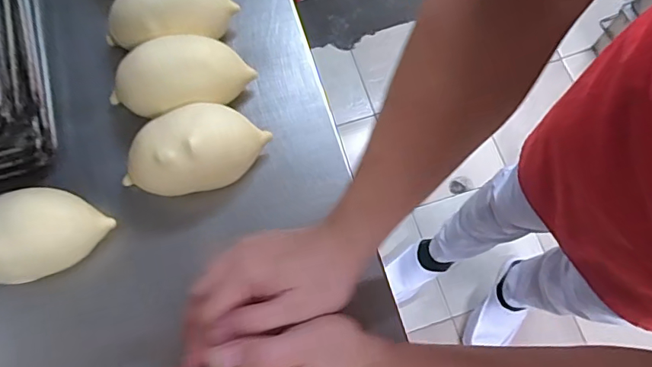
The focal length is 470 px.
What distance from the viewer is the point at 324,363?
1.040 ft

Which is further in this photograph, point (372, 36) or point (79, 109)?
point (372, 36)

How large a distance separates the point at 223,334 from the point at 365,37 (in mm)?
1304

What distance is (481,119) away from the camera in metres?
0.336

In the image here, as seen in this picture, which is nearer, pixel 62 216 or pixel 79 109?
pixel 62 216

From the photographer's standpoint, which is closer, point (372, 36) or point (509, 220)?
point (509, 220)

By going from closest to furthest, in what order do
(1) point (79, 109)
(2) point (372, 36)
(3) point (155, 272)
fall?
(3) point (155, 272), (1) point (79, 109), (2) point (372, 36)

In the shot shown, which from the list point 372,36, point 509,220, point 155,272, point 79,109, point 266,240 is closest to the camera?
point 266,240

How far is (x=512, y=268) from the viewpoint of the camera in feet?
3.837

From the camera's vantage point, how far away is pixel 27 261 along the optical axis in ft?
1.261

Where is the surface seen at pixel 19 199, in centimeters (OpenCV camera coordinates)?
(-25.8, 1.4, 39.6)

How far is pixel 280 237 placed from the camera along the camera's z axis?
370mm

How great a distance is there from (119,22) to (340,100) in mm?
1006

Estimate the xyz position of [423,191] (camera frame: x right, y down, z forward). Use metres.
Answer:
(0.073, 0.006, 0.353)

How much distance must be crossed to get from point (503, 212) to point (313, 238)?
0.586 m

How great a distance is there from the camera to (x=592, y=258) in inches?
23.96

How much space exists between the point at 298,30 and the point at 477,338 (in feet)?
3.117

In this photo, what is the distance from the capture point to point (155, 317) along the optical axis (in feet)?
1.338

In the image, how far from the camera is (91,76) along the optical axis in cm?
47.8

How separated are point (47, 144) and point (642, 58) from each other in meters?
0.564

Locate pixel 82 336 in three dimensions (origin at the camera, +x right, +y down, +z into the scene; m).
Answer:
(-0.219, 0.138, 0.423)

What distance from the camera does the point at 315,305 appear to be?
33.6 cm

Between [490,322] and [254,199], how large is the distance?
3.036ft
